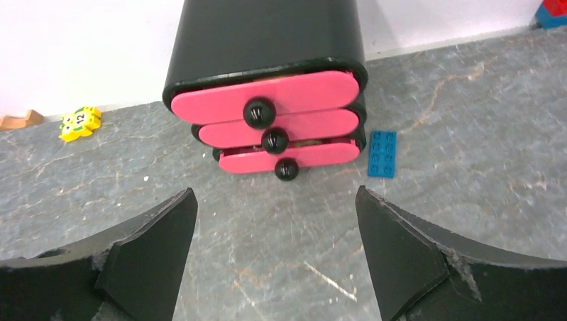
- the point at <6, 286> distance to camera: 4.7 centimetres.
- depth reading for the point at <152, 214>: 10.7 centimetres.
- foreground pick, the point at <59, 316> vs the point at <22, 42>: The point at <59, 316>.
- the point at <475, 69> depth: 42.6 centimetres.
